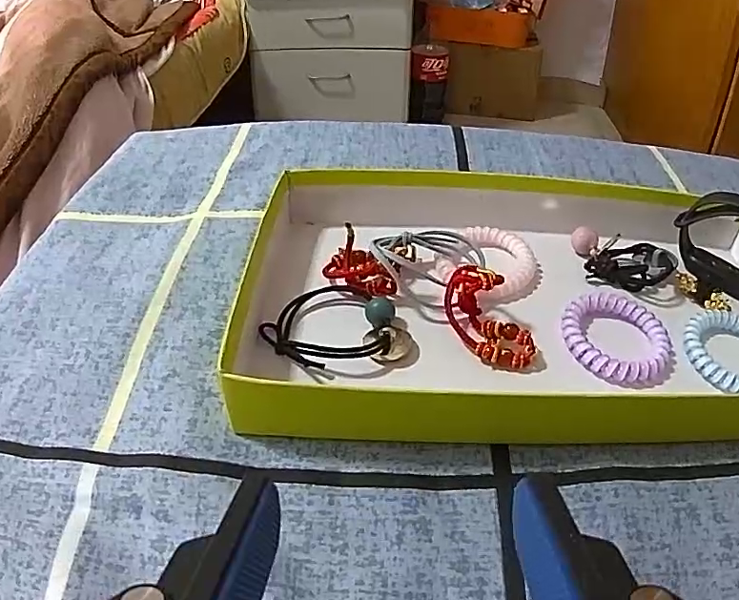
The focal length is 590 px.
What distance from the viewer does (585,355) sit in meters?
0.24

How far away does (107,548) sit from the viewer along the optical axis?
7.06 inches

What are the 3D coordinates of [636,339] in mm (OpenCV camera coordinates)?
(126, 17, 258)

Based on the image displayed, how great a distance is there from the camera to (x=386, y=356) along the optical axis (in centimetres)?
24.7

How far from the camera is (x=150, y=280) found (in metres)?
0.29

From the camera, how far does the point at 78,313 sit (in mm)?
271

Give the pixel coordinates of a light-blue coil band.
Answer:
[732,352]

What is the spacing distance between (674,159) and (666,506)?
0.30 meters

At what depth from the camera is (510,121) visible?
64.09 inches

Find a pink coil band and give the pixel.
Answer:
(502, 264)

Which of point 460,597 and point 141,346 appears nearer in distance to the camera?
point 460,597

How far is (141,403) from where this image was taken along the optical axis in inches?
9.05

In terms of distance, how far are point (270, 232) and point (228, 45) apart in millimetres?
1089

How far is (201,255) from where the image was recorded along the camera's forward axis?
306mm

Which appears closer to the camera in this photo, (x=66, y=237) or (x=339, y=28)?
(x=66, y=237)

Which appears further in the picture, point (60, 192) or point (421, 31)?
point (421, 31)

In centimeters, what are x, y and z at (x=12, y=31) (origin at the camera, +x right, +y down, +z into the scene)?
(-61.4, -47.0, 79.7)

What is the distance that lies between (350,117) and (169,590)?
143.1 centimetres

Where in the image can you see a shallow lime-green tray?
(536, 419)

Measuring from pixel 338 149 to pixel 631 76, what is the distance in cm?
137.6

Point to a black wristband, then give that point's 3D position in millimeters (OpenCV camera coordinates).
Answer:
(732, 243), at (226, -38, 316)

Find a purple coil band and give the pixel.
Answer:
(616, 339)
